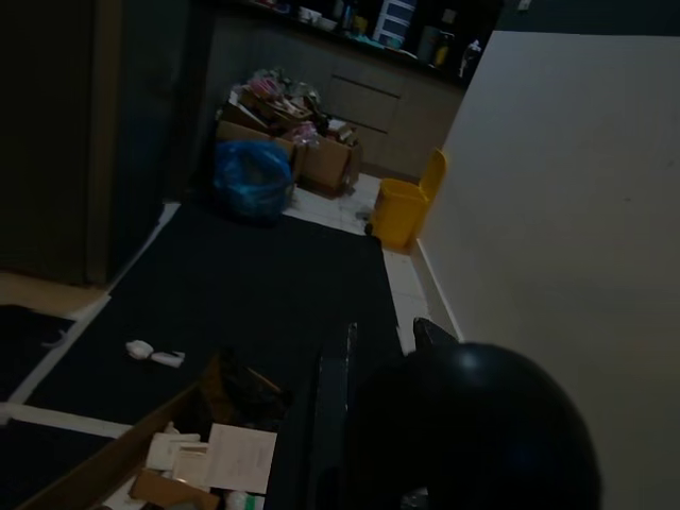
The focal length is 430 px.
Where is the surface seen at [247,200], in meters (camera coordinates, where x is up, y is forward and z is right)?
(0.195, 1.660, -0.368)

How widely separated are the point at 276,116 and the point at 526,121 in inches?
39.59

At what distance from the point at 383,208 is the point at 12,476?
1.449 meters

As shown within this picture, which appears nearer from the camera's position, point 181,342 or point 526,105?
point 181,342

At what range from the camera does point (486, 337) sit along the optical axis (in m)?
1.173

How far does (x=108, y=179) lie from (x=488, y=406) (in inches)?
42.94

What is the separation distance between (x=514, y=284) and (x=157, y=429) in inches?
34.86

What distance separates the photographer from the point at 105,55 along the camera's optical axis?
0.864 meters

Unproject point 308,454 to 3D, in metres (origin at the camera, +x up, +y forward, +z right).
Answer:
(-0.032, 0.066, -0.005)

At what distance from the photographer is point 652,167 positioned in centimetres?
79.8

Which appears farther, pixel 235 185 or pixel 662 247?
pixel 235 185

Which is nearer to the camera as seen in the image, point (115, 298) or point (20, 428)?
point (20, 428)

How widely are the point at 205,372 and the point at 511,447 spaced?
0.780m

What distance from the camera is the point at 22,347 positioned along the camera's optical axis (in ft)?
3.044

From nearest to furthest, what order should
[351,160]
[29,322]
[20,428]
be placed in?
[20,428] → [29,322] → [351,160]

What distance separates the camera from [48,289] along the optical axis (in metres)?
1.089

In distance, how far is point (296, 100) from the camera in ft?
7.224

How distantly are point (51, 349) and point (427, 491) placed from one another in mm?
1111

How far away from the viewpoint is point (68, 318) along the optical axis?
1034mm

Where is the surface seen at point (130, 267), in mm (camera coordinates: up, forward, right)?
(-49, 1261, -625)

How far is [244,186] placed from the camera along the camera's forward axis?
1.665m

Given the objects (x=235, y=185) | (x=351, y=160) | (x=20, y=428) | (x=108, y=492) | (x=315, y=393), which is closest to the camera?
(x=315, y=393)

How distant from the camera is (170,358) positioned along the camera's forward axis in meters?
1.008
